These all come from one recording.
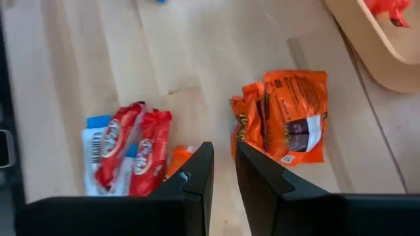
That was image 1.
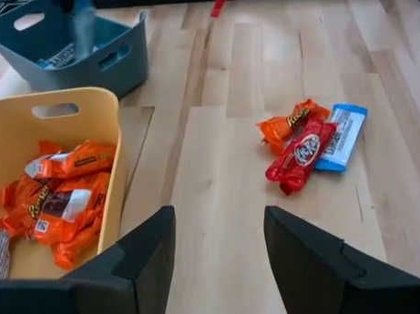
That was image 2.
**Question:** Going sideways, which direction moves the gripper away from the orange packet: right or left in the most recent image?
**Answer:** Right

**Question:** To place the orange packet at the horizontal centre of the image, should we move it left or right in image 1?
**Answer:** Left

